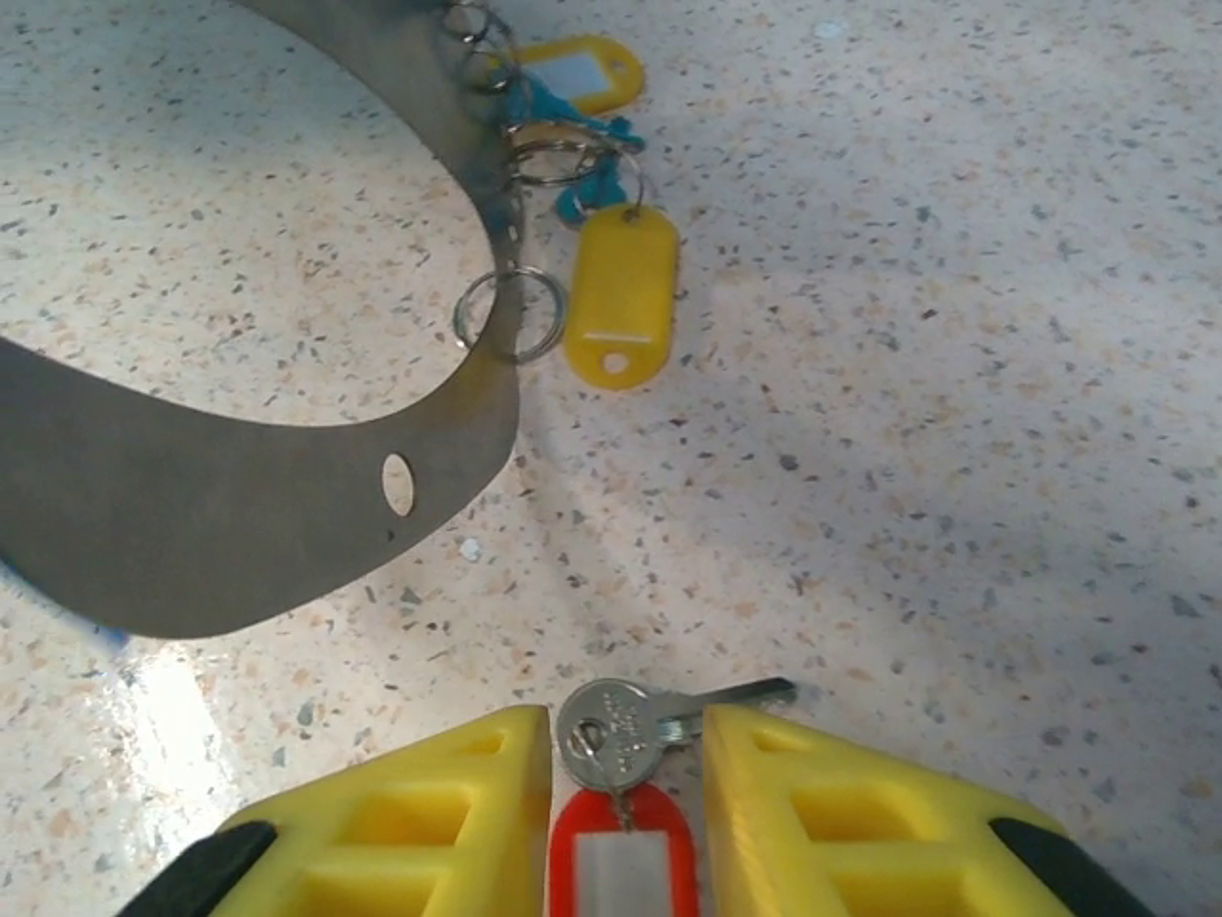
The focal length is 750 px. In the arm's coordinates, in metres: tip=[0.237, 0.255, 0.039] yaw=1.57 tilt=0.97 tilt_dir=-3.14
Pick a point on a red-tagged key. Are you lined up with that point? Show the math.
Red-tagged key: pixel (611, 734)
Where the gripper would land if lowered vertically: (627, 772)
Offset right in the image ≈ -0.003 m
Offset up in the image ≈ 0.005 m
Image right, in the arm's axes = (cos(yaw), sin(yaw)) = (cos(1.57), sin(1.57)) = (0.001, 1.000)
Image up, in the arm's axes = (-sin(yaw), cos(yaw)) = (-1.000, 0.001)
Move = offset right * image right + offset up * image up = -0.003 * (0.001, 1.000) + 0.005 * (-1.000, 0.001) = (-0.005, -0.003) m
New position = tip + move = (0.237, 0.255) + (-0.005, -0.003) = (0.232, 0.252) m
Distance to move = sqrt((-0.005)^2 + (-0.003)^2) = 0.006 m
Lined up (within 0.02 m)? 0.006 < 0.02, so yes
